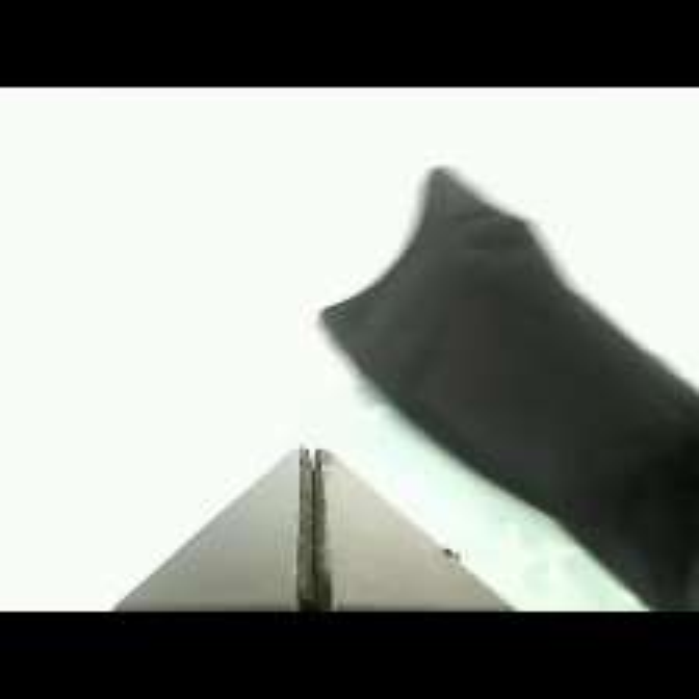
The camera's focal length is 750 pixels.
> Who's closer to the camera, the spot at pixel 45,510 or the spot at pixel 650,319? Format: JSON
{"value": "spot at pixel 45,510"}
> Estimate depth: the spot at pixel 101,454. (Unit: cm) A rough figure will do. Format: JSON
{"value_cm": 44}
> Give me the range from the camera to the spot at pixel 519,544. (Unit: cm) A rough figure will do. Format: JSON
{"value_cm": 52}
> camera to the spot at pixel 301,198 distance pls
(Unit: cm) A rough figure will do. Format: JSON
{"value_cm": 50}
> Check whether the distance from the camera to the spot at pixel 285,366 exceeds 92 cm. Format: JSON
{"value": false}
